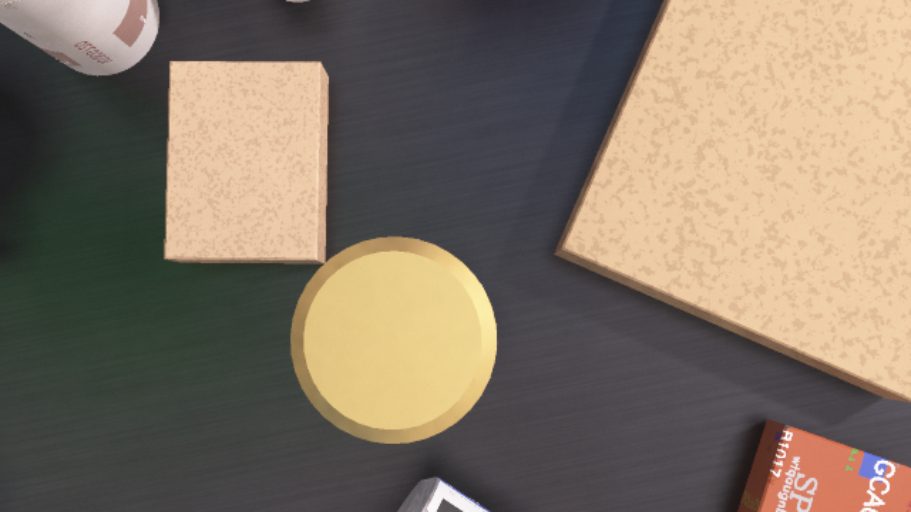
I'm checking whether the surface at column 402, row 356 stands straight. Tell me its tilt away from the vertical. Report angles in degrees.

About 90°.

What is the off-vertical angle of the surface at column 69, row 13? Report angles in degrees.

About 0°.

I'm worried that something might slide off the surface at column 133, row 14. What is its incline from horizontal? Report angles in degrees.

About 90°.

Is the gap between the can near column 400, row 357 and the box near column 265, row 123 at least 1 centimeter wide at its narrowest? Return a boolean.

True

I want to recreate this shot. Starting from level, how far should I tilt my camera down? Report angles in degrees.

About 86°.

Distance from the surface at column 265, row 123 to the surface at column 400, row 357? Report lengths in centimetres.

About 15 centimeters.

